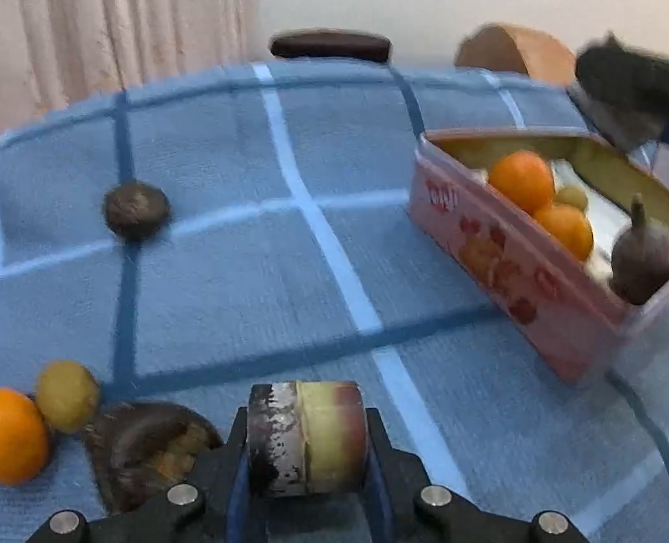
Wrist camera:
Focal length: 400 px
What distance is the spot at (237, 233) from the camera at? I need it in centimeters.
21.0

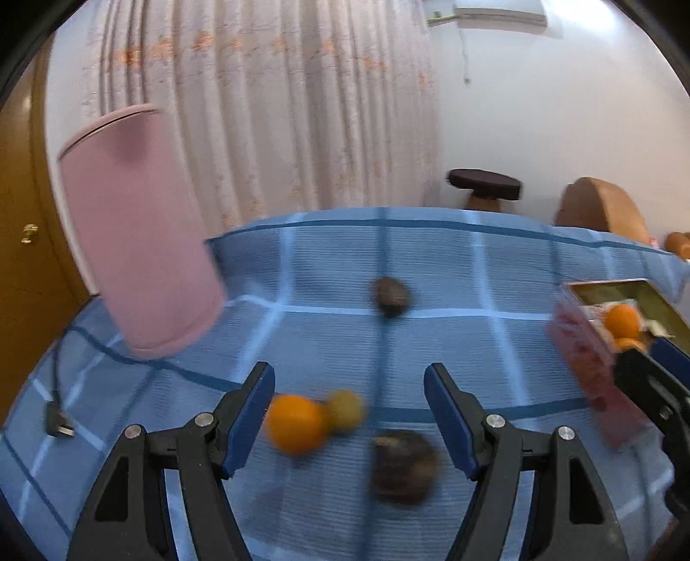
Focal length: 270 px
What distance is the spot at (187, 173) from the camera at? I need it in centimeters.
67.7

